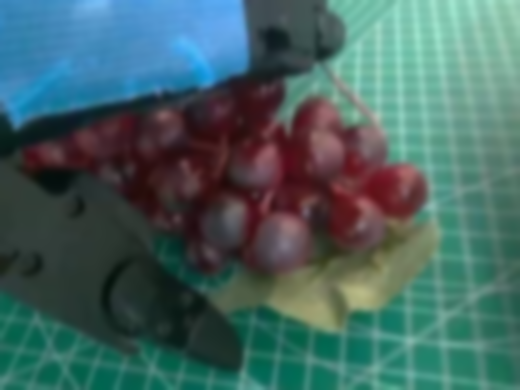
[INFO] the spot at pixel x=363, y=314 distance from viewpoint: 13.7 cm.
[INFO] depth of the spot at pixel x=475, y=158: 17.0 cm.
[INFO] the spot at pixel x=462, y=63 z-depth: 20.7 cm.
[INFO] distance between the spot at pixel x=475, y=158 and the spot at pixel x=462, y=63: 6.3 cm.
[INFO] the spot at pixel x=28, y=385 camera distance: 13.7 cm.
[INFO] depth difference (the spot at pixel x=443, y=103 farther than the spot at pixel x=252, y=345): 5.6 cm.
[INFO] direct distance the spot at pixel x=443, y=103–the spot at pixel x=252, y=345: 13.1 cm.
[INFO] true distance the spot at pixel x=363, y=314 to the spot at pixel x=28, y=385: 10.5 cm.
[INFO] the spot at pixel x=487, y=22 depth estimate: 22.6 cm.
